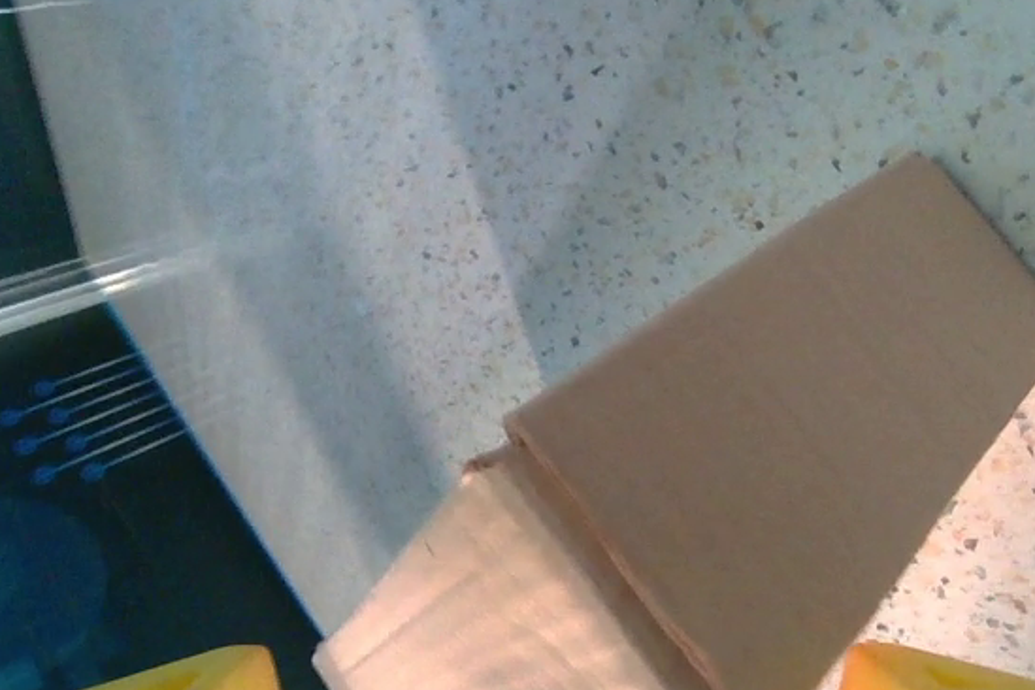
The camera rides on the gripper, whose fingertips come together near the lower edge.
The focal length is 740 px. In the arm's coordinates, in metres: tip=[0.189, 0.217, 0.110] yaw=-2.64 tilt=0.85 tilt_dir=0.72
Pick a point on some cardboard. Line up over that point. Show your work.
Cardboard: pixel (640, 583)
Going straight down, the gripper lands at: (926, 385)
Offset right in the image ~ 0.009 m, after correcting for the viewing angle (in raw pixels, the point is left of the landing spot)
Offset up in the image ~ 0.026 m, after correcting for the viewing angle (in raw pixels, the point is below the landing spot)
Image right, in the arm's axes = (cos(yaw), sin(yaw)) = (cos(-2.64), sin(-2.64)) = (-0.877, -0.481)
Image up, in the arm's axes = (-sin(yaw), cos(yaw)) = (0.481, -0.877)
Move = offset right * image right + offset up * image up = 0.009 * (-0.877, -0.481) + 0.026 * (0.481, -0.877) = (0.005, -0.027) m
Target = tip + move = (0.189, 0.217) + (0.005, -0.027) = (0.194, 0.190) m
Length of the move = sqrt(0.005**2 + (-0.027)**2) = 0.027 m
Lined up before moving (within 0.02 m)? 0.027 >= 0.02, so no
